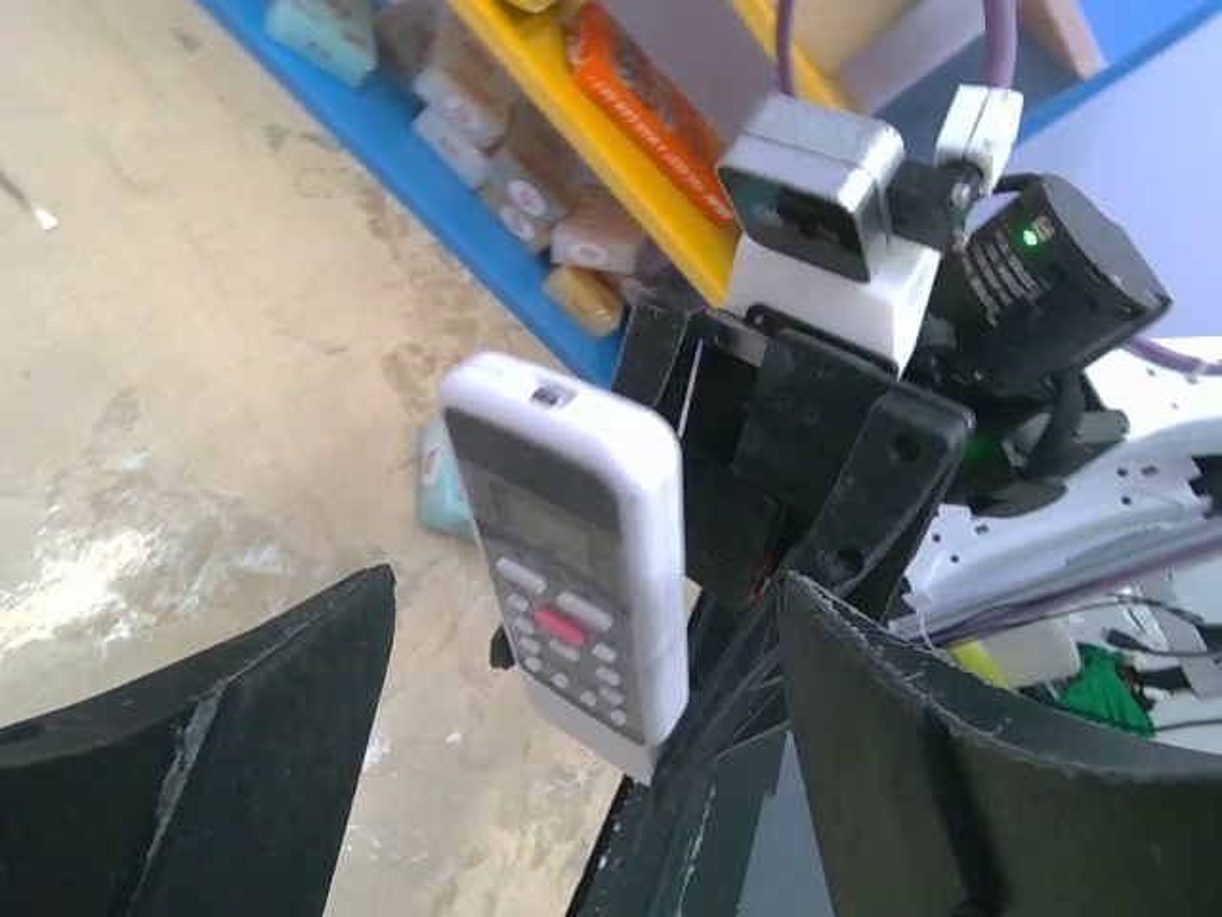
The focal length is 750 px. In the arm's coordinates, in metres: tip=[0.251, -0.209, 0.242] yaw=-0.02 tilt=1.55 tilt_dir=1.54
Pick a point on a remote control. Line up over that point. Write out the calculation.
Remote control: pixel (569, 472)
Going straight down, the gripper lands at: (582, 587)
Offset right in the picture: about -0.018 m
Offset up in the picture: about 0.010 m
Picture right, in the arm's axes = (cos(yaw), sin(yaw)) = (cos(-0.02), sin(-0.02)) = (1.000, -0.020)
Picture up, in the arm's axes = (-sin(yaw), cos(yaw)) = (0.020, 1.000)
Move = offset right * picture right + offset up * picture up = -0.018 * (1.000, -0.020) + 0.010 * (0.020, 1.000) = (-0.018, 0.010) m
Goal = tip + move = (0.251, -0.209) + (-0.018, 0.010) = (0.233, -0.199) m
Distance to move = sqrt((-0.018)^2 + 0.010^2) = 0.021 m
Lined up before the move (within 0.02 m)? 0.021 >= 0.02, so no
